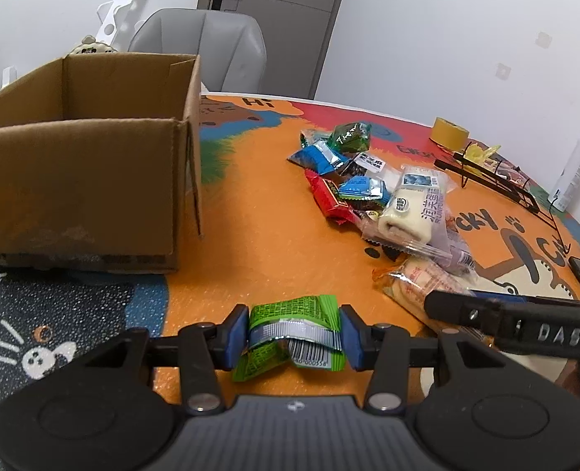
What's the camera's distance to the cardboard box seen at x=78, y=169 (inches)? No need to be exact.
Looks like 4 in.

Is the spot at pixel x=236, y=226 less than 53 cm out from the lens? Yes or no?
yes

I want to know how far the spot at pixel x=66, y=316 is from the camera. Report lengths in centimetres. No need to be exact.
Approximately 14 cm.

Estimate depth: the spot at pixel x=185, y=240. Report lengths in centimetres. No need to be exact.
It's about 21 cm away.

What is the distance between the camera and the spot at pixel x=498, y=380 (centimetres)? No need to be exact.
Close to 6 cm.

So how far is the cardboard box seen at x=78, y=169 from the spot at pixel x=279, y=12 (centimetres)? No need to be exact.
Best guess: 193 cm.

